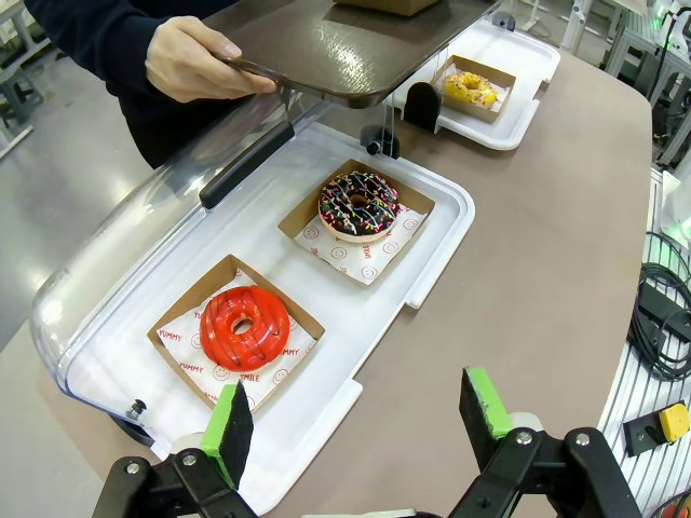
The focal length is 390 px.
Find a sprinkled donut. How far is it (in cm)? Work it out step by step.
Position in the image: (358, 205)
Opposite edges: (332, 180), (385, 233)
Size in the image = √((385 - 332)² + (233 - 180)²) = 75 px
Physical size ≈ 9.1 cm
Depth = focal length × physical size / size in the image = 390 × 9.1 / 75 = 47.3 cm
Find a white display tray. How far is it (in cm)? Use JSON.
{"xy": [516, 54], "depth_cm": 70.7}
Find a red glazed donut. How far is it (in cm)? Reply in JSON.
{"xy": [245, 351], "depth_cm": 35.8}
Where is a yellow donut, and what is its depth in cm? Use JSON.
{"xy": [466, 86], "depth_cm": 59.5}
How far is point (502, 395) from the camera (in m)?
0.373
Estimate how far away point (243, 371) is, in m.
0.359
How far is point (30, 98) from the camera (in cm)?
224.4
